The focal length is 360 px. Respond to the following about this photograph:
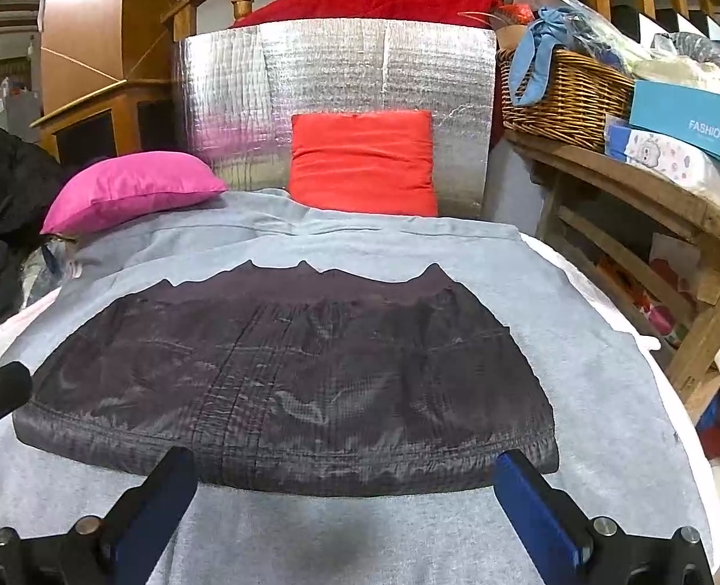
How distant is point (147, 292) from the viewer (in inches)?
17.48

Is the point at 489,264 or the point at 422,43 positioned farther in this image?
the point at 422,43

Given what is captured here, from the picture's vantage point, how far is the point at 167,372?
11.42 inches

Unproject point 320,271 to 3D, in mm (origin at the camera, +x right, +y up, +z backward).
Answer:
(-56, 30, -519)

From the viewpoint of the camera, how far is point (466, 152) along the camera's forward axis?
1015 millimetres

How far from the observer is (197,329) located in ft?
1.137

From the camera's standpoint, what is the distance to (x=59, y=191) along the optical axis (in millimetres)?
572

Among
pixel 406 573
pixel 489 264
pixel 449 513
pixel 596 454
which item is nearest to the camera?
pixel 406 573

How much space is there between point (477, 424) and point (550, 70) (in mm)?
754

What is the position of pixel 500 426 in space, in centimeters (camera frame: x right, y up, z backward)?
(11.4, -10.4, -25.5)

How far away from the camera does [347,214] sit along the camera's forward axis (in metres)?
0.803

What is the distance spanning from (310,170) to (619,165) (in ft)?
2.459

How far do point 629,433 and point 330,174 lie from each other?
867mm

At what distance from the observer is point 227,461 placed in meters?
0.227

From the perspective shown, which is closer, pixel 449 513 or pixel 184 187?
pixel 449 513

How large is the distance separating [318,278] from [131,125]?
0.855m

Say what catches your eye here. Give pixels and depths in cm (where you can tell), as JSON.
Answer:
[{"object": "wooden shelf", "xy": [683, 220]}, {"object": "wicker basket", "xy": [561, 93], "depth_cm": 59.2}]

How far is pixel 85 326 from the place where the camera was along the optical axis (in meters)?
0.358
